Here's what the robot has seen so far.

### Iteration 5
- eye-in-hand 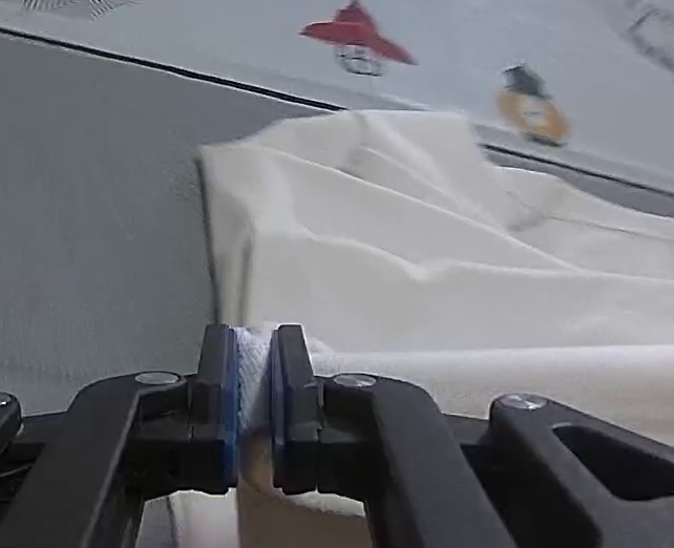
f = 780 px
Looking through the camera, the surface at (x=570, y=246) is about 48 cm away.

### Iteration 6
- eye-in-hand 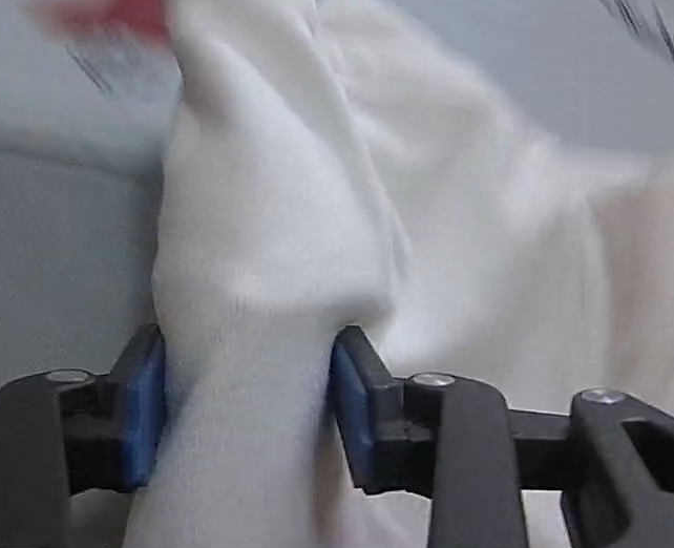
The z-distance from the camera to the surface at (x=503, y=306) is 19 cm.
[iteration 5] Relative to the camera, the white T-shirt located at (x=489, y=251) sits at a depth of 42 cm.
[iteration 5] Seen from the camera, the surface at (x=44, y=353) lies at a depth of 33 cm.
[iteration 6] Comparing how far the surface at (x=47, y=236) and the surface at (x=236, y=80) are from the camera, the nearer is the surface at (x=236, y=80).
